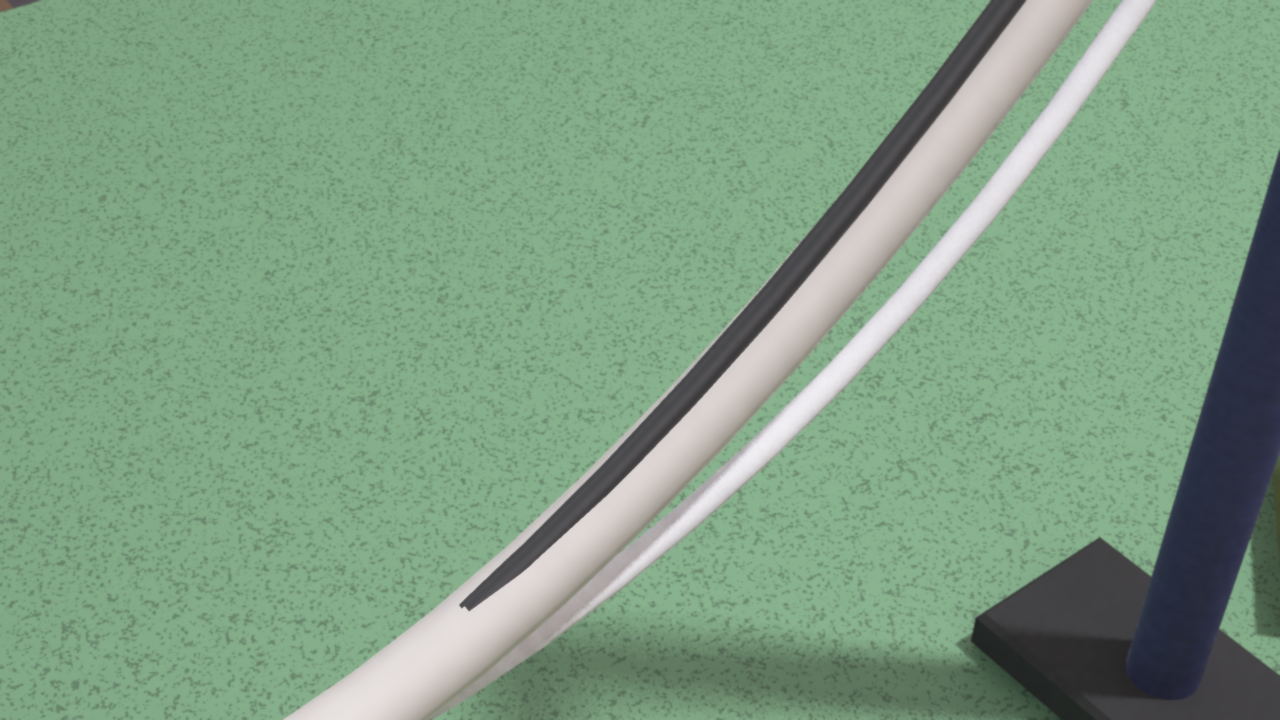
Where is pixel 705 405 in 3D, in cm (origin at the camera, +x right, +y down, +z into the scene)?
(1.1, 0.8, 30.3)

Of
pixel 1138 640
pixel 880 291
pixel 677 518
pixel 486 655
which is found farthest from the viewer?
pixel 880 291

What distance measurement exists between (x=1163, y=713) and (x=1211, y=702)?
15mm

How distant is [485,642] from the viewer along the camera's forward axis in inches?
11.65

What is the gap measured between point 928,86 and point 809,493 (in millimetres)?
314

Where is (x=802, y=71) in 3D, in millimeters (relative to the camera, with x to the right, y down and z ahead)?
(71, -127, 799)

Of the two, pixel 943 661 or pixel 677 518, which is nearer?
pixel 677 518

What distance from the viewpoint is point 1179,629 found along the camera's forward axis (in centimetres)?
50.2

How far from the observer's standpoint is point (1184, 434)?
0.627 meters

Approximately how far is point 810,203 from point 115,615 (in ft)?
1.038

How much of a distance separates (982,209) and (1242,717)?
252mm

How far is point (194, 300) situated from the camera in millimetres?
672

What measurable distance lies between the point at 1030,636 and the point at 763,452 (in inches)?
9.48

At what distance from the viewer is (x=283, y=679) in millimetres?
539

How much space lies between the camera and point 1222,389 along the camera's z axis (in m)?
0.451

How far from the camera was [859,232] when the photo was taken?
0.996ft

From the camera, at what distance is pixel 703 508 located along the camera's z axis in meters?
0.323

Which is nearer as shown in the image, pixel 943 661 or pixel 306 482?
pixel 943 661

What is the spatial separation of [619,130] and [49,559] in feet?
0.996

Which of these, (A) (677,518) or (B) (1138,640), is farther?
(B) (1138,640)

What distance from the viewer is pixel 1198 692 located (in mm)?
523

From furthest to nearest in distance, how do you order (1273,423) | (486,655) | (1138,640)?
1. (1138,640)
2. (1273,423)
3. (486,655)

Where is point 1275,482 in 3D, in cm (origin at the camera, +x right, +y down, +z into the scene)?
(21.1, 4.1, 60.6)
